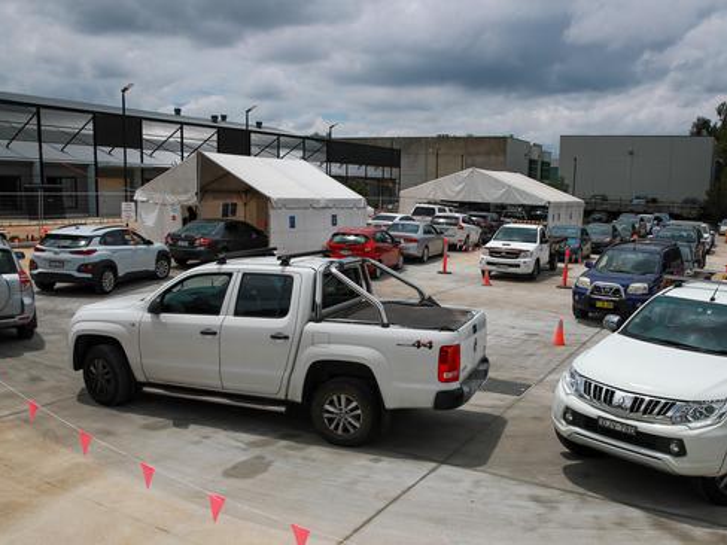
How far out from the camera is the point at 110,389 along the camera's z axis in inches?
309

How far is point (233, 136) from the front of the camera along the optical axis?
1685 inches

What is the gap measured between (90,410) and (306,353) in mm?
2881

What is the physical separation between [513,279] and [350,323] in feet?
52.4

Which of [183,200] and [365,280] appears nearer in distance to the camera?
[365,280]

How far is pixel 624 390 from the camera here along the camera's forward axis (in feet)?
18.5

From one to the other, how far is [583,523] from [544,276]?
18094mm

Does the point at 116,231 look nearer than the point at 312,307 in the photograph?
No

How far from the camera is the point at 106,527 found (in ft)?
16.7

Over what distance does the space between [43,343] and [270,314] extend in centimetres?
613

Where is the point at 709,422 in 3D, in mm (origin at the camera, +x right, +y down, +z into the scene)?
(2771, 1199, 5292)

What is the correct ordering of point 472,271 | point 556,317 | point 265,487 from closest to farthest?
point 265,487
point 556,317
point 472,271

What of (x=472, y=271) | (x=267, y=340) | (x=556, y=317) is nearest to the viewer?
(x=267, y=340)

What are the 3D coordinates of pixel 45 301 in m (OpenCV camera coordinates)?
(-7.04, 0.65, 15.49)

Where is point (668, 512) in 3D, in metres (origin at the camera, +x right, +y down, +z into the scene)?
(2.50, 1.98, 5.45)

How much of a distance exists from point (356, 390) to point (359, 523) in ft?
5.23

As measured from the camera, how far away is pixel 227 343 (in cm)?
712

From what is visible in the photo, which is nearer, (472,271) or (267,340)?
(267,340)

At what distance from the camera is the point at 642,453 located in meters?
5.41

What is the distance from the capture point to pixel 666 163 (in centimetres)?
7735

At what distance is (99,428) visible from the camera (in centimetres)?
729

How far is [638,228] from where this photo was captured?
4128 centimetres

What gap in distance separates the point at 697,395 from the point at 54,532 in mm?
5038
